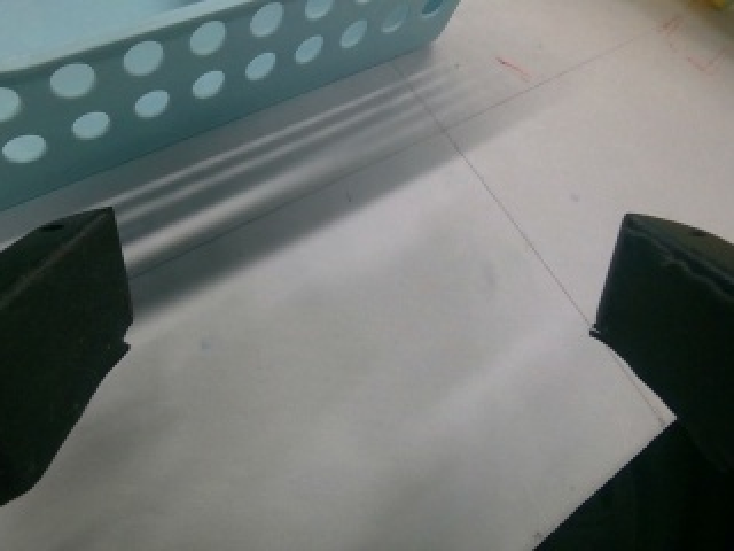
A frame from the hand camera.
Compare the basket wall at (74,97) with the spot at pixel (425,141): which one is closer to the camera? the basket wall at (74,97)
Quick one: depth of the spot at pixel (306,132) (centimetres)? 15.2 cm
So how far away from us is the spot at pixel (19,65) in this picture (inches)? 3.4 in
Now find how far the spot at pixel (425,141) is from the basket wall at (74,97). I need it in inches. 4.0 in
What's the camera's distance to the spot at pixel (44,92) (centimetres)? 9.6 cm
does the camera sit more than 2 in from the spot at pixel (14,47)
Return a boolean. true
